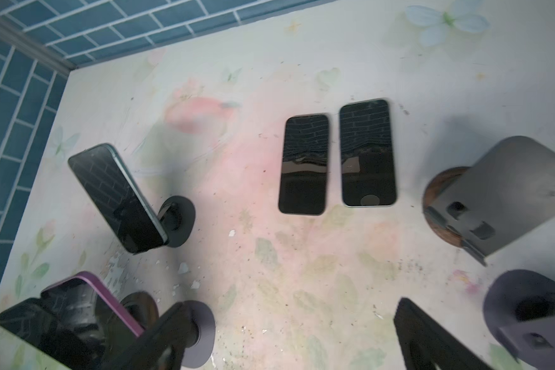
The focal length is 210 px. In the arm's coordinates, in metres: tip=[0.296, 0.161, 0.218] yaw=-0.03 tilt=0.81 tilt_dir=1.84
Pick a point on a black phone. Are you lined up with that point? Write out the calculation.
Black phone: at (97, 165)
Where the gripper would land if lowered vertically: (333, 276)
Error right in the image ≈ -0.279 m
Error up in the image ≈ 0.131 m
Image right, in the arm's axes = (cos(yaw), sin(yaw)) = (cos(-0.03), sin(-0.03)) = (1.000, -0.030)
Image up, in the arm's axes = (-sin(yaw), cos(yaw)) = (0.030, 1.000)
Move = error right · image right + error up · image up = -0.279 · (1.000, -0.030) + 0.131 · (0.030, 1.000) = (-0.275, 0.139) m
New position = tip + move = (0.296, 0.161) + (-0.275, 0.139) = (0.021, 0.300) m
Length of the move = √((-0.275)² + 0.139²) = 0.308 m
Lined up (within 0.02 m)? 0.308 ≥ 0.02, so no
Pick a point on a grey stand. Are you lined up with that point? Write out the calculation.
Grey stand: at (522, 185)
Where the gripper would land if lowered vertically: (333, 276)
Error right in the image ≈ 0.177 m
Error up in the image ≈ 0.078 m
Image right, in the arm's axes = (cos(yaw), sin(yaw)) = (cos(-0.03), sin(-0.03)) = (1.000, -0.030)
Image up, in the arm's axes = (-sin(yaw), cos(yaw)) = (0.030, 1.000)
Move = error right · image right + error up · image up = 0.177 · (1.000, -0.030) + 0.078 · (0.030, 1.000) = (0.179, 0.073) m
New position = tip + move = (0.296, 0.161) + (0.179, 0.073) = (0.475, 0.234) m
Length of the move = √(0.179² + 0.073²) = 0.193 m
Lined up (within 0.02 m)? 0.193 ≥ 0.02, so no
